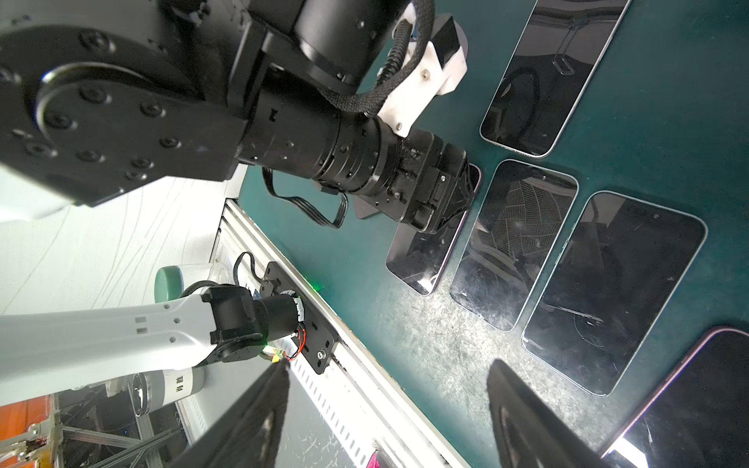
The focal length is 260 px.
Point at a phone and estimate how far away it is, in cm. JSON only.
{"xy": [568, 33], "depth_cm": 23.1}
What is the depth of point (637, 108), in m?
0.21
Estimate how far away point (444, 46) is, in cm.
19.7
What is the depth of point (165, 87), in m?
0.09
